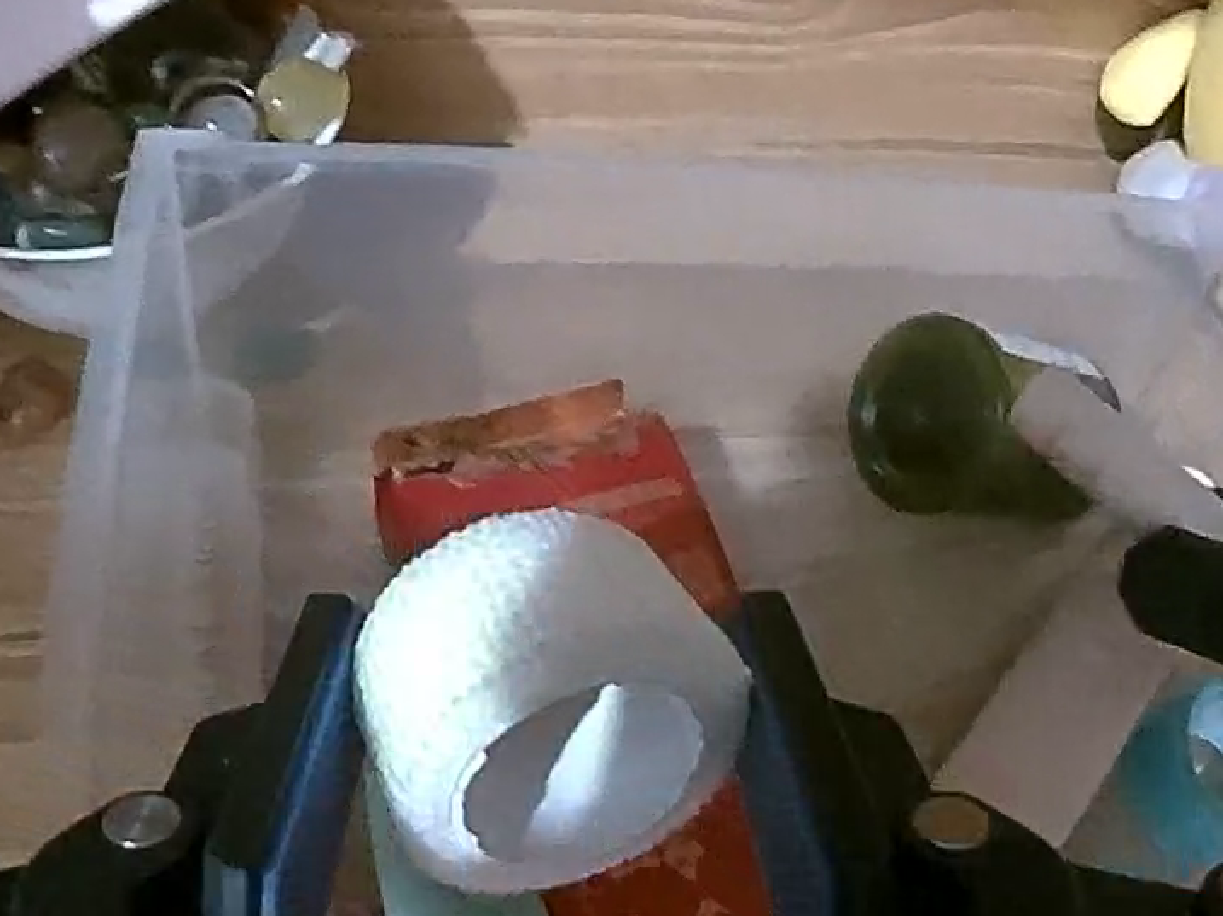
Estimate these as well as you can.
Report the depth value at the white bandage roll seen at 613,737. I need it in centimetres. Roughly 10.9 cm.
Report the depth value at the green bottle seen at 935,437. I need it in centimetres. Roughly 19.9 cm.
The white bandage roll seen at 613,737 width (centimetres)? Roughly 3.8 cm.
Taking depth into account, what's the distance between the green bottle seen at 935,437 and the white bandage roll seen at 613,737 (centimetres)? Roughly 11.7 cm.
